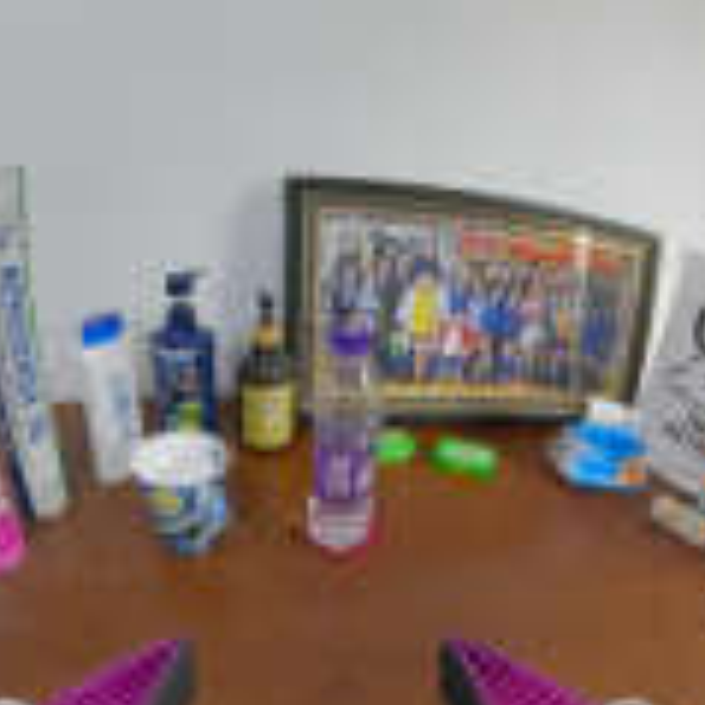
### what is distance between the cup at <186, 494> and pixel <269, 275>
roughly 38.6 centimetres

### Find the depth of the cup at <186, 494>.
roughly 43.3 centimetres

### closest to cam between pixel <577, 565> and pixel <494, 388>?
pixel <577, 565>

### What's the depth of pixel <340, 156> in this frame?
roughly 68.8 centimetres

